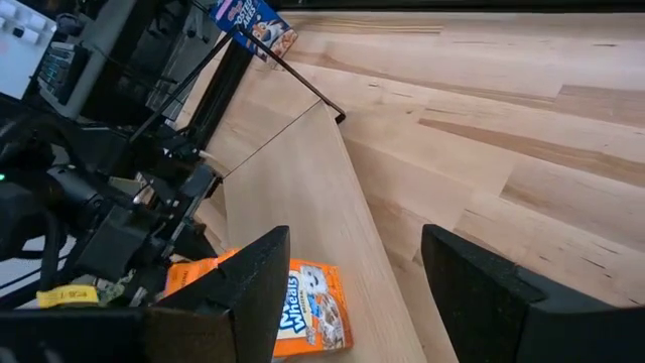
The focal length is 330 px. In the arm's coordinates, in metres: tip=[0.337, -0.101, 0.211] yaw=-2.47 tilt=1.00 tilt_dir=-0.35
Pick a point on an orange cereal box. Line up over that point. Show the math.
Orange cereal box: at (314, 332)
Where the gripper would land: (512, 295)
Error right in the picture: about -0.123 m
Error up in the picture: about -0.028 m
Picture right, in the arm's axes = (cos(yaw), sin(yaw)) = (cos(-2.47), sin(-2.47)) = (-0.783, -0.622)
Picture up, in the arm's axes = (-sin(yaw), cos(yaw)) = (0.622, -0.783)
Move = error right * picture right + error up * picture up = -0.123 * (-0.783, -0.622) + (-0.028) * (0.622, -0.783) = (0.079, 0.098) m
New position = tip + move = (0.337, -0.101) + (0.079, 0.098) = (0.416, -0.003) m
Distance to move = sqrt(0.079^2 + 0.098^2) = 0.126 m
Lined up to begin with (within 0.02 m)? 0.126 >= 0.02, so no
